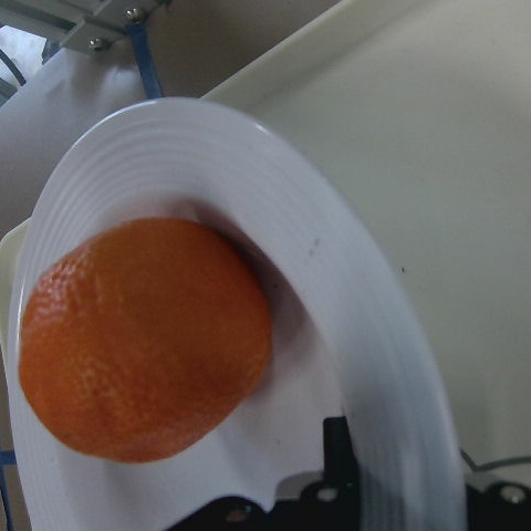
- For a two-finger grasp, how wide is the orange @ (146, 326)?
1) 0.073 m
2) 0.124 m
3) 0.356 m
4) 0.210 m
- 1
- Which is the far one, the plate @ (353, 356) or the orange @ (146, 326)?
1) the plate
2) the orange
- 2
